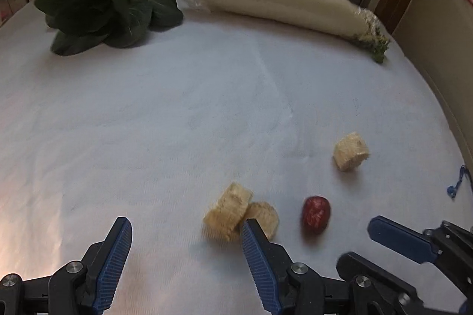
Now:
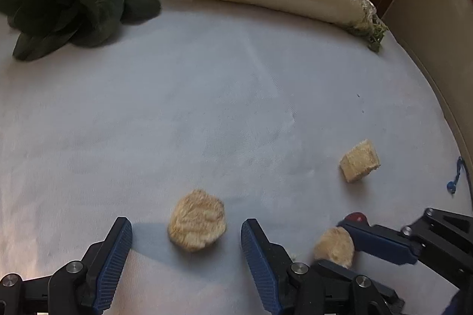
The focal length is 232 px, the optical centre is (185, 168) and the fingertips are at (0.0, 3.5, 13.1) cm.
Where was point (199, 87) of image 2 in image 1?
[213, 85]
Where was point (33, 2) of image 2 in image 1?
[73, 5]
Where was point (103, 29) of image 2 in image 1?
[133, 33]
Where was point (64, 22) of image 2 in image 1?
[99, 25]
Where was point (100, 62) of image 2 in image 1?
[129, 61]
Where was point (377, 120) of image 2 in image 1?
[372, 121]
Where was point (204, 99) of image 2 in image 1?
[216, 95]
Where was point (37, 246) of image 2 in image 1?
[62, 201]
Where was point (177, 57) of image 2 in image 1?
[196, 60]
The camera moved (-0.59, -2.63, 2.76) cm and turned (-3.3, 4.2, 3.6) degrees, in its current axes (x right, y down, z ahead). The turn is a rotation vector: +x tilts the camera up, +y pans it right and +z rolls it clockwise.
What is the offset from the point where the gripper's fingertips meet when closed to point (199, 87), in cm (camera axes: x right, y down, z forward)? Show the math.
In image 1: (213, 85)
Lens distortion: too large to triangulate
Depth ≈ 16.2 cm
Right of the camera ≈ 1.0 cm
Down from the camera ≈ -5.9 cm
Offset = (right, down, depth) - fingertips = (1.0, -5.9, 16.2) - (0.0, 3.5, 13.1) = (1.0, -9.4, 3.1) cm
Would the fingertips close on that exact spot? no
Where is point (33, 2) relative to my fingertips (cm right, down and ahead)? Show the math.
In image 1: (73, 5)
Lens distortion: too large to triangulate
Depth ≈ 13.8 cm
Right of the camera ≈ -14.2 cm
Down from the camera ≈ -15.6 cm
Offset = (right, down, depth) - fingertips = (-14.2, -15.6, 13.8) - (0.0, 3.5, 13.1) = (-14.2, -19.1, 0.7) cm
Would the fingertips close on that exact spot? no
